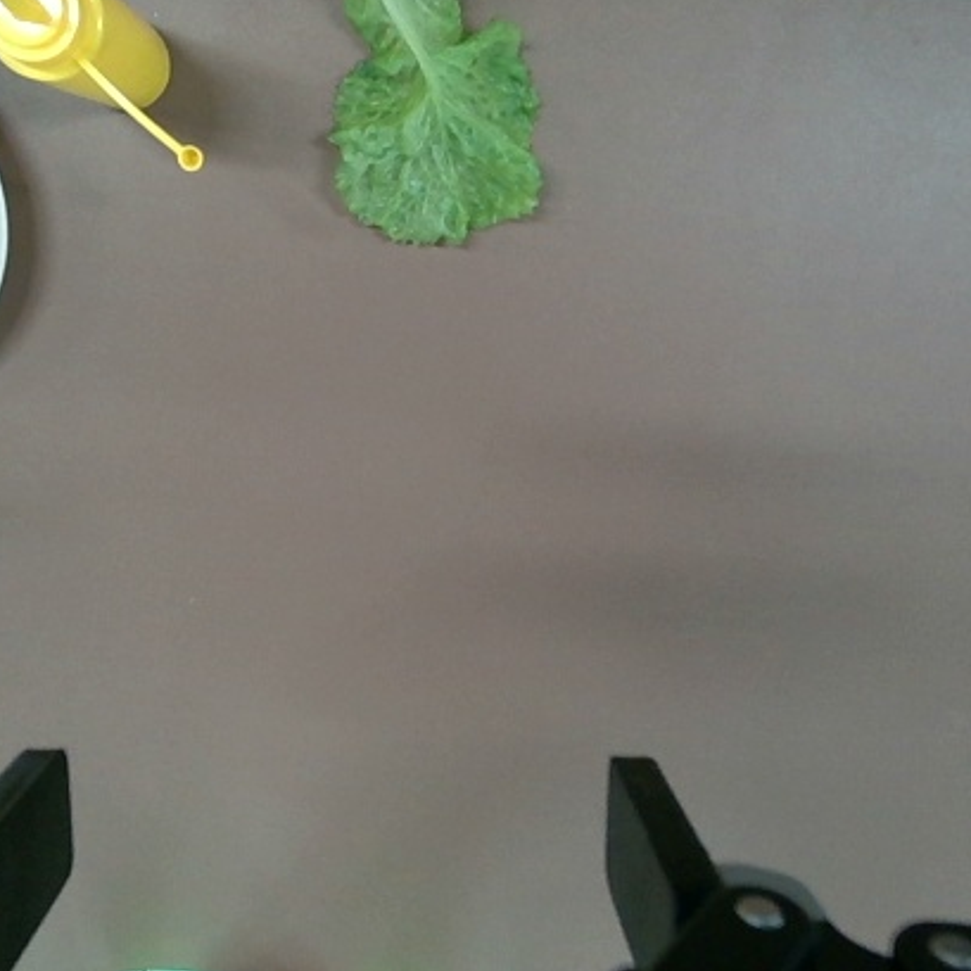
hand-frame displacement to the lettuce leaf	Right 0.029 m / up 0.195 m / forward 0.340 m.
